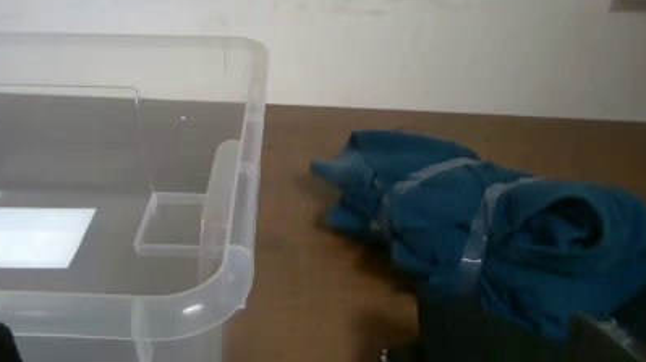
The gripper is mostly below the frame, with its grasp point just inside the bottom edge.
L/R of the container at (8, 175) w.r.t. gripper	left
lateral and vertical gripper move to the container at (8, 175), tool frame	8.6 in to the left, 4.8 in down
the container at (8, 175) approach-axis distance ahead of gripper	12.5 in
